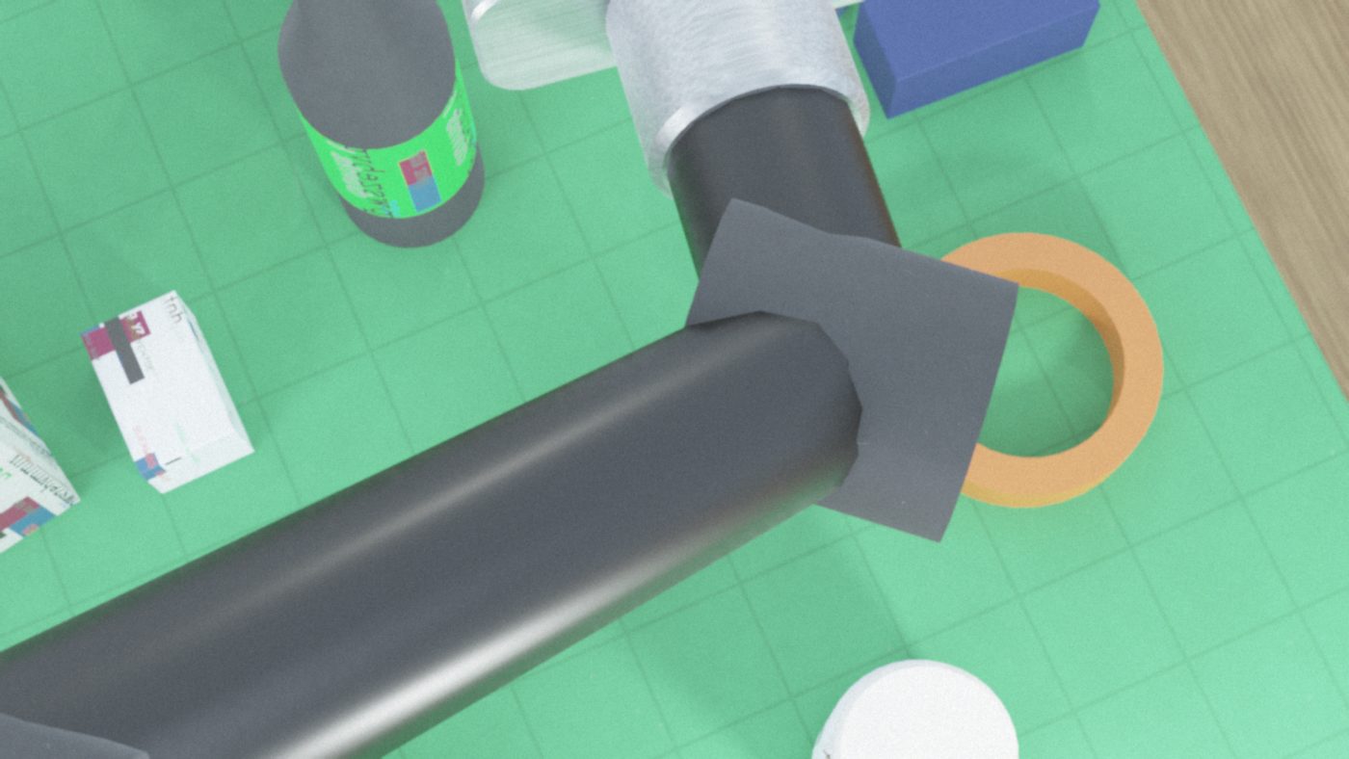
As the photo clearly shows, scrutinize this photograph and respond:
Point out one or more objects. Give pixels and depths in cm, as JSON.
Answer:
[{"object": "box", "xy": [166, 392], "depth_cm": 84.8}]

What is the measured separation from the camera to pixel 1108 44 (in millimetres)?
921

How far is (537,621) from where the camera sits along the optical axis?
18.03 inches

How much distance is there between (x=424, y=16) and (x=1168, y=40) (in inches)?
47.05

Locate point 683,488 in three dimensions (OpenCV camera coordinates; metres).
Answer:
(0.002, 0.024, 0.486)

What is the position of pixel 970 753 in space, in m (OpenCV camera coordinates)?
(0.099, 0.126, 0.748)

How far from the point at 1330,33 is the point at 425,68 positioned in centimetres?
125.6

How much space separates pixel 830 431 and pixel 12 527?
44.5 cm

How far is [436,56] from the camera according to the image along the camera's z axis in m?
0.765

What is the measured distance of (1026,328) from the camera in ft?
2.924

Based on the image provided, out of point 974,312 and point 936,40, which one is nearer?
point 974,312

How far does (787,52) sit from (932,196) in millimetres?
341

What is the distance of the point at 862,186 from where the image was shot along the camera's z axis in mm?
565

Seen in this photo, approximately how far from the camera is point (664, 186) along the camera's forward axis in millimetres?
598

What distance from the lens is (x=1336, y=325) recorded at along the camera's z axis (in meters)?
1.775

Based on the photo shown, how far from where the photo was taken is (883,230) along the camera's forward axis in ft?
1.839

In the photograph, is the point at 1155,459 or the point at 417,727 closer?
the point at 417,727

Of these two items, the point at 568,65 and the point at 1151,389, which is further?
the point at 1151,389
